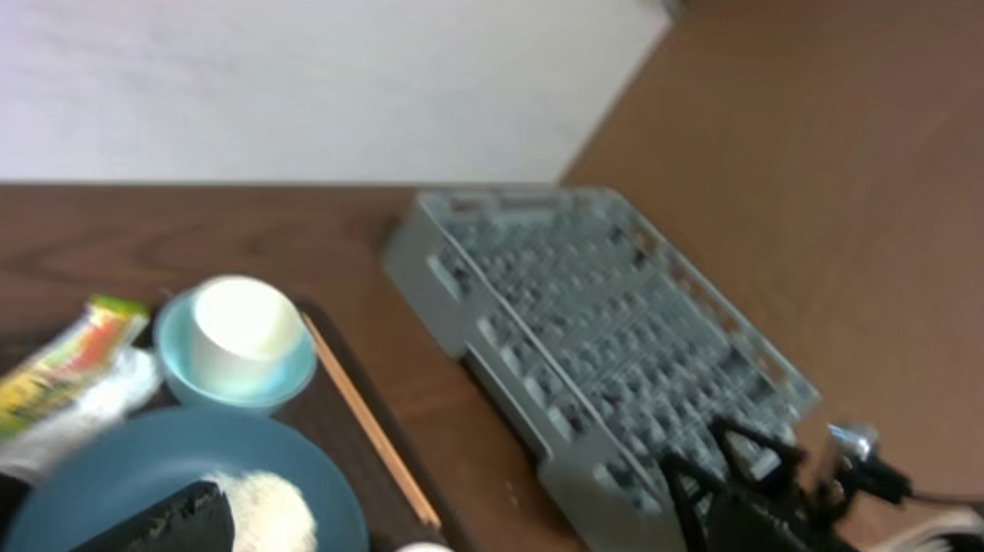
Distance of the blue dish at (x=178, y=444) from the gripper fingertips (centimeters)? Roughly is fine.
roughly 36 cm
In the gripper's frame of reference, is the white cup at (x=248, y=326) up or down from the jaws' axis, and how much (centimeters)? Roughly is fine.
down by 12 cm
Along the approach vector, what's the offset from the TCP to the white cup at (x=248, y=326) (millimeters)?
roughly 312 mm
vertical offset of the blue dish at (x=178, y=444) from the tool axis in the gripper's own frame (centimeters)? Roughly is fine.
down by 18 cm
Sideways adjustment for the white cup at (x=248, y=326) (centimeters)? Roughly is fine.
left by 17 cm
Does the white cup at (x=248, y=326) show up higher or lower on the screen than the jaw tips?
higher
